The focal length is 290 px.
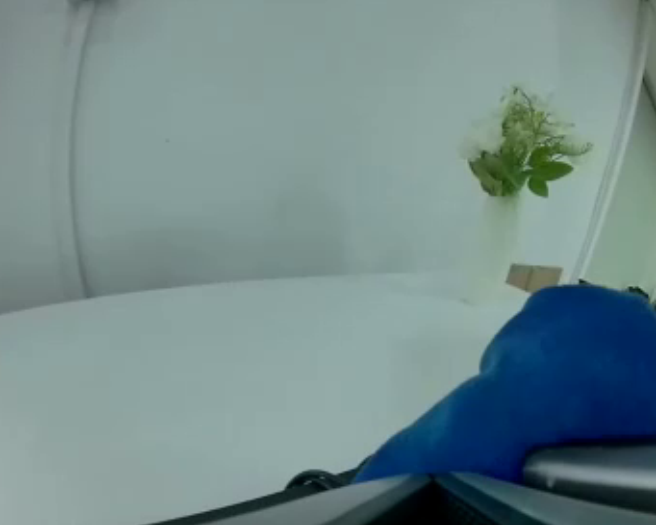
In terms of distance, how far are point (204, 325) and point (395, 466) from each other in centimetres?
27.5

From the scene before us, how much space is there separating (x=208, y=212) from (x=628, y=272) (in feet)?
10.80

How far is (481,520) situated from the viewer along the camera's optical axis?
0.05 m

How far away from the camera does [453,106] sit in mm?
657

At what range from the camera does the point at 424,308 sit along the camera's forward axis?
0.39 meters

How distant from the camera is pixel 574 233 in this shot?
41.35 inches

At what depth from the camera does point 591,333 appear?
0.07m

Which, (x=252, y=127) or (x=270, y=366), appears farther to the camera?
(x=252, y=127)

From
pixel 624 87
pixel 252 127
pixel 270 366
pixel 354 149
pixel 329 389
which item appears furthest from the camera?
pixel 624 87

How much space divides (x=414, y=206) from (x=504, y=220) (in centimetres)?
34.8

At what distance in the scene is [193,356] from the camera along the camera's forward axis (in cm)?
26.3

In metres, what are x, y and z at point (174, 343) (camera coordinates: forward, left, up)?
(0.283, 0.155, -0.073)

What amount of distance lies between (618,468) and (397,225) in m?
0.69

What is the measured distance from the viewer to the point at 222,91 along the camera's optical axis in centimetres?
51.4

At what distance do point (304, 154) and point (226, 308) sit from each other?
0.36 m

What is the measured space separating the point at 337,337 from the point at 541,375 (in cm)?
24.4

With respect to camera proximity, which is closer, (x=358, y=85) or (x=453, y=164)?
(x=358, y=85)

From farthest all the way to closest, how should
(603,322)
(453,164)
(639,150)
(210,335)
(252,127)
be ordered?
1. (639,150)
2. (453,164)
3. (252,127)
4. (210,335)
5. (603,322)

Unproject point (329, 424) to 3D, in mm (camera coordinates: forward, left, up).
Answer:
(184, 4, -110)

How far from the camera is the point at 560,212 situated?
37.79 inches

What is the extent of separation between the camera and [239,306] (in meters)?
0.37

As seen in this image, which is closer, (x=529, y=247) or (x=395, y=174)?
(x=395, y=174)

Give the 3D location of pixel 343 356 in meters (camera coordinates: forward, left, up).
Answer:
(0.266, -0.012, -0.088)
